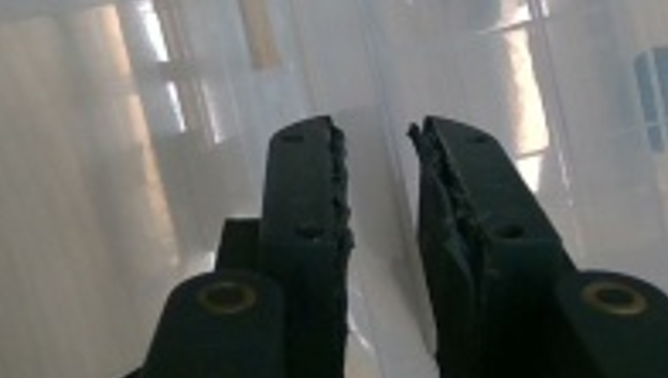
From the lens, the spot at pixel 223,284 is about 3 in away.
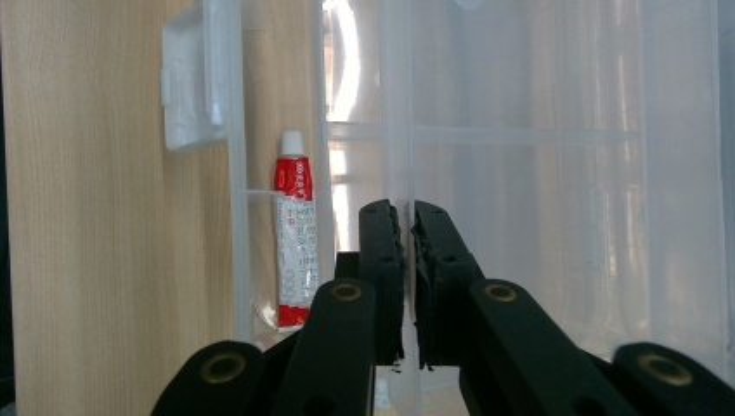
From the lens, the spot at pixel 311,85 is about 11 in away.
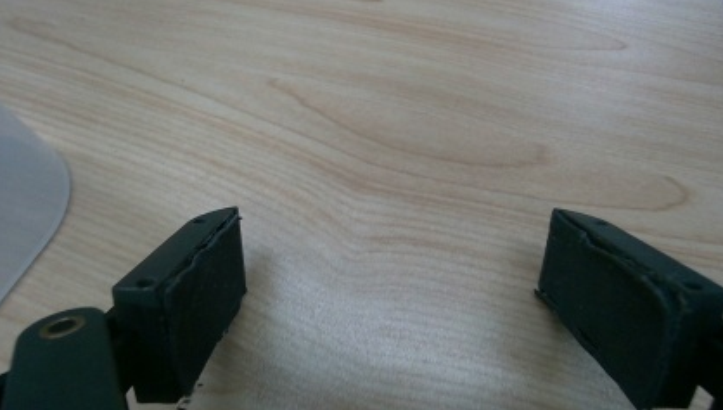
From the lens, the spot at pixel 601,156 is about 5 in away.
